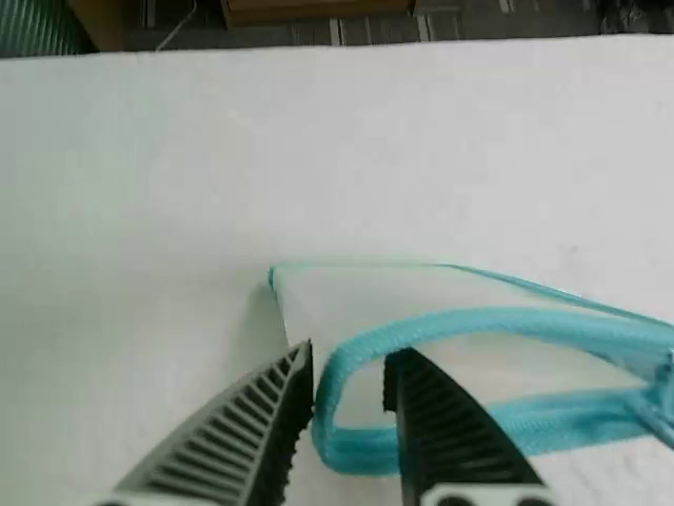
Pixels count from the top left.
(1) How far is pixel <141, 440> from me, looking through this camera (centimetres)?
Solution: 29.6 centimetres
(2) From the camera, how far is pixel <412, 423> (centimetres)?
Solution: 10.1 centimetres
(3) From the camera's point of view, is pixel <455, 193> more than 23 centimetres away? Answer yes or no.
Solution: yes
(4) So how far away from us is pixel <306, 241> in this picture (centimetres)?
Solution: 34.6 centimetres
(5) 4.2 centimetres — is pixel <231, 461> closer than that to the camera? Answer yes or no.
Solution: no
